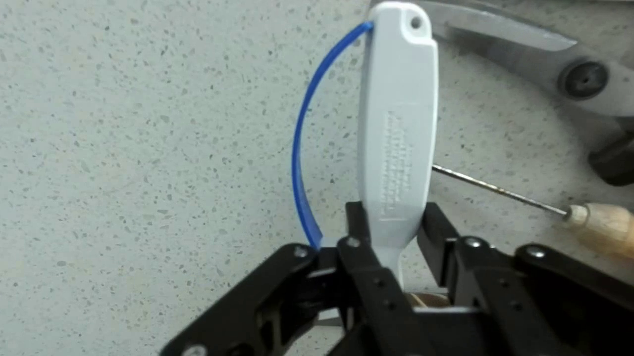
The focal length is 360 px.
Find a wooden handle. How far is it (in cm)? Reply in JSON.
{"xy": [602, 221], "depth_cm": 17.2}
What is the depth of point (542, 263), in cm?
10.9
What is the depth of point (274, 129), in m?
0.201
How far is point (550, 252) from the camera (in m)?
0.115
